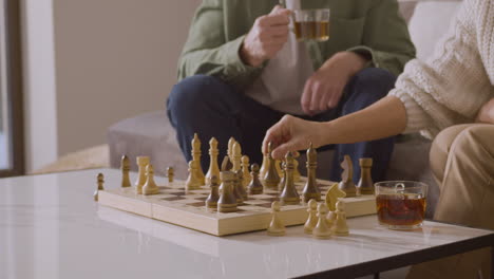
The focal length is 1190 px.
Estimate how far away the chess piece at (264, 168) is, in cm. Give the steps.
Edge pixels: (267, 154), (261, 180)
Physical size ≈ 5.1 cm
Size in pixels = √((267 − 261)² + (180 − 154)²) = 27 px
Distance from the camera = focal length × physical size ÷ size in pixels = 1190 × 5.1 ÷ 27 = 224.8 cm
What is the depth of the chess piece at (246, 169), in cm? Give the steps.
Edge pixels: (244, 155), (247, 186)
Physical size ≈ 5.7 cm
Size in pixels = √((247 − 244)² + (186 − 155)²) = 31 px
Distance from the camera = focal length × physical size ÷ size in pixels = 1190 × 5.7 ÷ 31 = 218.8 cm
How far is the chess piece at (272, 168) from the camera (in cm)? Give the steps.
Edge pixels: (272, 144), (268, 188)
Physical size ≈ 8.0 cm
Size in pixels = √((272 − 268)² + (188 − 144)²) = 44 px
Distance from the camera = focal length × physical size ÷ size in pixels = 1190 × 8.0 ÷ 44 = 216.4 cm
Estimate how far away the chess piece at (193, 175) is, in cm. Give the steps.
Edge pixels: (190, 160), (195, 189)
Physical size ≈ 5.3 cm
Size in pixels = √((195 − 190)² + (189 − 160)²) = 29 px
Distance from the camera = focal length × physical size ÷ size in pixels = 1190 × 5.3 ÷ 29 = 217.5 cm
